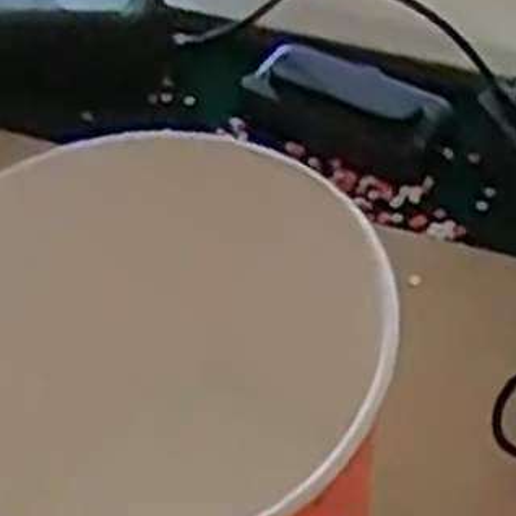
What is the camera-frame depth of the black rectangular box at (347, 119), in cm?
62.4
